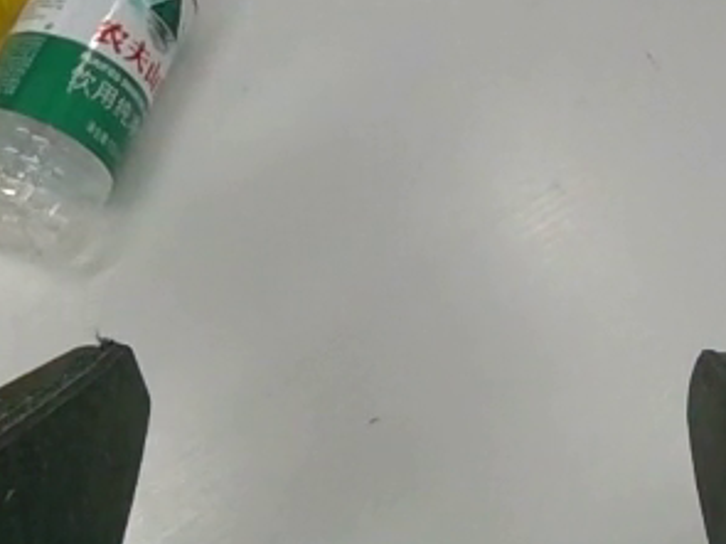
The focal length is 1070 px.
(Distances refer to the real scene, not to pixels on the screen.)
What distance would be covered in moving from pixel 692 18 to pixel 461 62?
0.439 feet

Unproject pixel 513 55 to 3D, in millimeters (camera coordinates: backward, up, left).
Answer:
(-526, 108, -75)

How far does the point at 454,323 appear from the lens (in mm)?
471

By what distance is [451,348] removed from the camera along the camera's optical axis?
0.467m

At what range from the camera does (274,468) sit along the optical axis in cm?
43.8

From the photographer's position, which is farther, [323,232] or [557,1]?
[557,1]

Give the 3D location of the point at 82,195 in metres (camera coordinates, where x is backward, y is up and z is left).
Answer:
(-0.421, 0.030, 0.107)

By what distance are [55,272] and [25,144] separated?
6.6cm

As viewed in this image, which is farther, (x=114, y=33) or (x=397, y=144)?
(x=397, y=144)

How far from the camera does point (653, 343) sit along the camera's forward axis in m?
0.481

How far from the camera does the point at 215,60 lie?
0.501m

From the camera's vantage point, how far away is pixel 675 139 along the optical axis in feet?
1.713

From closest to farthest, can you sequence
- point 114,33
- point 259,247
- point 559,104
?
point 114,33
point 259,247
point 559,104

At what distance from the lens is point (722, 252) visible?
1.651 ft

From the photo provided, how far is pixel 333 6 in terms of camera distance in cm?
52.1

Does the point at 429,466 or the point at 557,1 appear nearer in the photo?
the point at 429,466

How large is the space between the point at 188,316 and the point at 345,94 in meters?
0.130

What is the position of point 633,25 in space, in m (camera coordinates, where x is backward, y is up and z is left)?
(-0.544, 0.128, -0.141)

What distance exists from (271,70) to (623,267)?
189 millimetres

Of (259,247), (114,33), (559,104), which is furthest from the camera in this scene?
(559,104)

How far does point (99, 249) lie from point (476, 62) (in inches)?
7.88

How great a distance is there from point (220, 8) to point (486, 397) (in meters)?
0.222

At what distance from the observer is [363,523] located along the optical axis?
435mm
